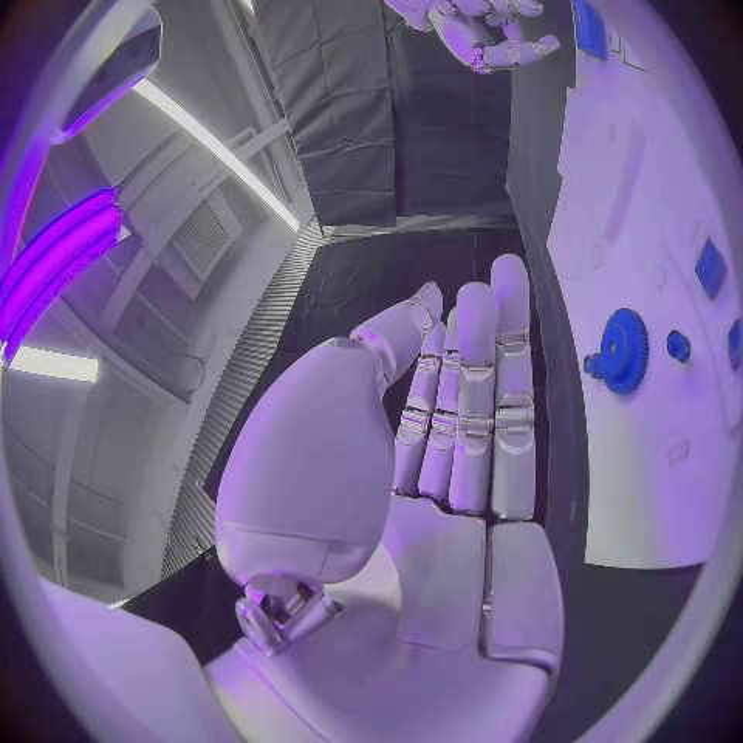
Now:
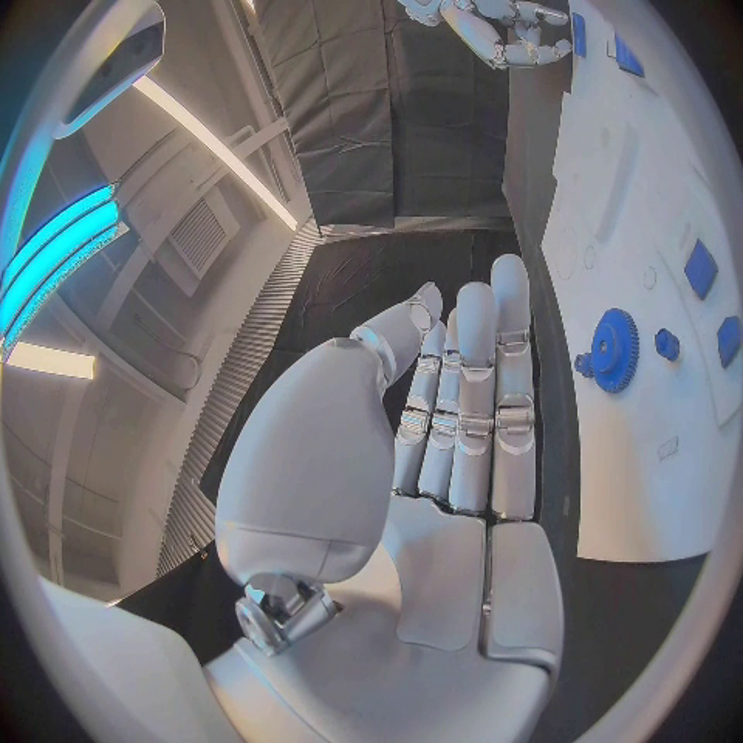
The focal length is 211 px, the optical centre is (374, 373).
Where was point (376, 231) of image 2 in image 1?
[379, 231]
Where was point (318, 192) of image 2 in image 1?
[320, 193]
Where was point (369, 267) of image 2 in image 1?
[372, 267]
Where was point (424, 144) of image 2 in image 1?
[426, 143]
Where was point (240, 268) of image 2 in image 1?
[243, 270]
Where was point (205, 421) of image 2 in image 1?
[209, 423]
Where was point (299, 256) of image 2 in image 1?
[302, 257]
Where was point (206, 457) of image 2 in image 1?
[210, 459]
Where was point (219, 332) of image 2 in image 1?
[222, 333]
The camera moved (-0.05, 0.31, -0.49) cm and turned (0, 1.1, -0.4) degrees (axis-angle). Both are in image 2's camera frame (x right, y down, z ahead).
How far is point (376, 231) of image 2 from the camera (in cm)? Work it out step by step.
In image 1: (379, 231)
Lens distortion: too large to triangulate
Depth ~ 124.5 cm
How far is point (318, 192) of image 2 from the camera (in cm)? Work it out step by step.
In image 1: (320, 193)
Lens distortion: too large to triangulate
Depth ~ 107.9 cm
